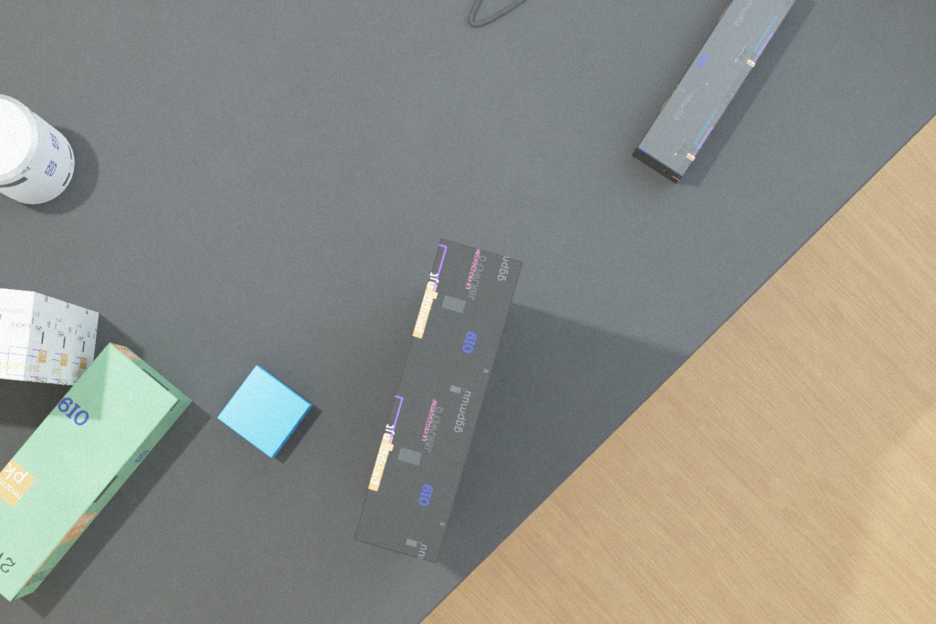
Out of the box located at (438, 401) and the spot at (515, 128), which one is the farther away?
the spot at (515, 128)
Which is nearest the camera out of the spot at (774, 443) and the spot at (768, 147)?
the spot at (768, 147)
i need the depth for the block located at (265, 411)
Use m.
1.21 metres
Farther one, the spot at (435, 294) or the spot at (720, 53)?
the spot at (720, 53)
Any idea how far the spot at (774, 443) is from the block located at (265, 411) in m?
0.87 metres
